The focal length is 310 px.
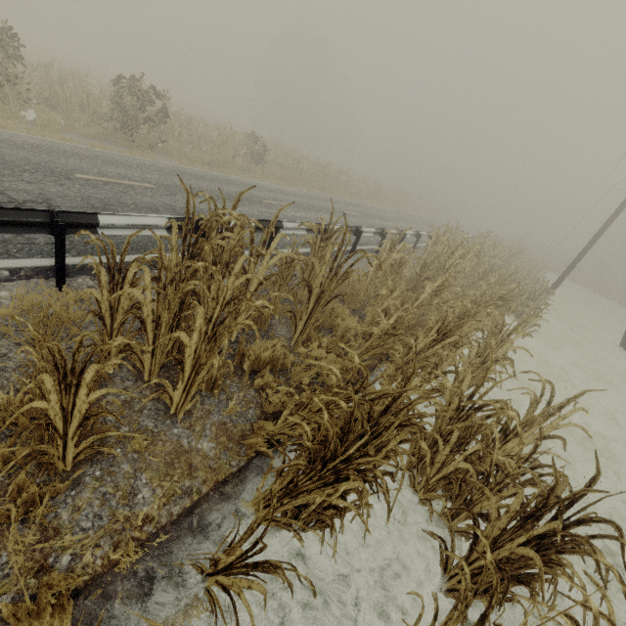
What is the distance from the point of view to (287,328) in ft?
17.3

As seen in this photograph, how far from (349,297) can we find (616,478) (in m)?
6.19

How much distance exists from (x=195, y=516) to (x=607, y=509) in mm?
6553

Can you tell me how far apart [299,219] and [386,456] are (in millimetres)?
9838

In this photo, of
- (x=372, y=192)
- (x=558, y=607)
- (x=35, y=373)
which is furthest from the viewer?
(x=372, y=192)

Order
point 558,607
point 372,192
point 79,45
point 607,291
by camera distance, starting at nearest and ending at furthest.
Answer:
1. point 558,607
2. point 372,192
3. point 607,291
4. point 79,45

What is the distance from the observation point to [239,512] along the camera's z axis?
2.91 meters

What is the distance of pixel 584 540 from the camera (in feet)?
7.16

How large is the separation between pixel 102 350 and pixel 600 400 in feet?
40.5

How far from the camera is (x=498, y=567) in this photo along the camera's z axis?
94.7 inches

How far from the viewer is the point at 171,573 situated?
2.38 metres

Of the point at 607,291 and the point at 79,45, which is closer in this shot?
the point at 607,291

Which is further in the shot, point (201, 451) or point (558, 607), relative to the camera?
point (558, 607)

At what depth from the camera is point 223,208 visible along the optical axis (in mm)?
3529

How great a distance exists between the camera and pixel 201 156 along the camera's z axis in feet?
47.9

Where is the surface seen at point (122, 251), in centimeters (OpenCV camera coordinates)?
(-160, -51, 264)

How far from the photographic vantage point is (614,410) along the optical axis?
29.4 feet

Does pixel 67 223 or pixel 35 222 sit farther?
pixel 67 223

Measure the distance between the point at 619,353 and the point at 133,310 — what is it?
20.2 metres

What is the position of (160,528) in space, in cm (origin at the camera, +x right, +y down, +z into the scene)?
(-120, 171, 248)

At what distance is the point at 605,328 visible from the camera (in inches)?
835

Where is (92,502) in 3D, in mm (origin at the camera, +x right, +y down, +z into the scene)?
(-1641, 1408, 2328)

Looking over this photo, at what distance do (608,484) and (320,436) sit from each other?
6.82 metres
